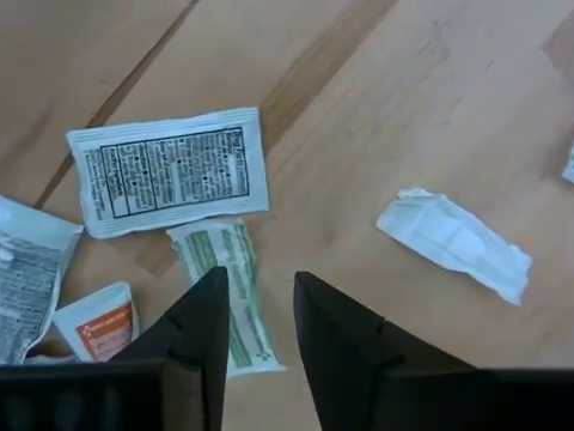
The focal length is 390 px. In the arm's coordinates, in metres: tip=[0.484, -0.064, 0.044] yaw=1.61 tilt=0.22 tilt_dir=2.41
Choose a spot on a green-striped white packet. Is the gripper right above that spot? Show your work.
Green-striped white packet: pixel (212, 243)
Spot straight below the gripper: (251, 266)
Error right in the image ≈ -0.013 m
Error up in the image ≈ 0.009 m
Image right, in the arm's axes = (cos(yaw), sin(yaw)) = (cos(1.61), sin(1.61)) = (-0.039, 0.999)
Image up, in the arm's axes = (-sin(yaw), cos(yaw)) = (-0.999, -0.039)
Move = error right × image right + error up × image up = -0.013 × (-0.039, 0.999) + 0.009 × (-0.999, -0.039) = (-0.008, -0.013) m
Target = tip + move = (0.484, -0.064) + (-0.008, -0.013) = (0.476, -0.077) m
Distance to move = √((-0.008)² + (-0.013)²) = 0.015 m
Lined up (within 0.02 m)? 0.015 < 0.02, so yes
